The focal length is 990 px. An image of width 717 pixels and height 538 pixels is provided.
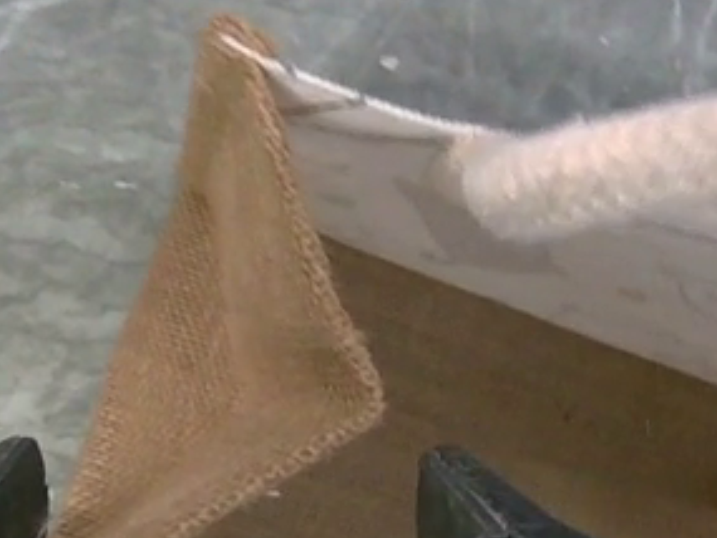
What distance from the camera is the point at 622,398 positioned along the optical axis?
331 millimetres

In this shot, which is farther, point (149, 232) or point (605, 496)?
point (605, 496)

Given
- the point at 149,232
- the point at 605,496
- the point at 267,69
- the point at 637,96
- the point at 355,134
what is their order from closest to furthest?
the point at 267,69 < the point at 355,134 < the point at 149,232 < the point at 605,496 < the point at 637,96

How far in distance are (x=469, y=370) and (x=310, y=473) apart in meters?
0.061

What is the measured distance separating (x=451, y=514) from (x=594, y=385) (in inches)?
8.27

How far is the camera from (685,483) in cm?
33.2

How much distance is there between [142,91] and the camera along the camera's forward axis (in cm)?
31.0

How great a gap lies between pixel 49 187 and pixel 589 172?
0.761 feet

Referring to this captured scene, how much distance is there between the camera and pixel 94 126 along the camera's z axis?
305 mm

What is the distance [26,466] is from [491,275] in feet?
0.629

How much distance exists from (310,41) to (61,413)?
0.467 ft

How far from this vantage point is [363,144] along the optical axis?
19.6 cm

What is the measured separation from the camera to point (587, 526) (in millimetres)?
324

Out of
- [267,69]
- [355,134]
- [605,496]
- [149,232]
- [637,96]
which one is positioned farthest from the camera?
[637,96]

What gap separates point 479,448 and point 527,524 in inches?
8.37

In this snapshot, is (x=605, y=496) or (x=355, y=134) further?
(x=605, y=496)

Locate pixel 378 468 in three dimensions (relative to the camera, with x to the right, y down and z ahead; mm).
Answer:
(6, 63, 311)

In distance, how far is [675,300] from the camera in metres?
0.266

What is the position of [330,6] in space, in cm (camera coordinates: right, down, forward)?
(-1.0, -8.5, 32.8)

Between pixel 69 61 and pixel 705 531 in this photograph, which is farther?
pixel 705 531

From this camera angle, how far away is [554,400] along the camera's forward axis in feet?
1.070

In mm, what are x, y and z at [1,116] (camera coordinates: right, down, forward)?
(-110, -47, 299)

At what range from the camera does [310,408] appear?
167 millimetres
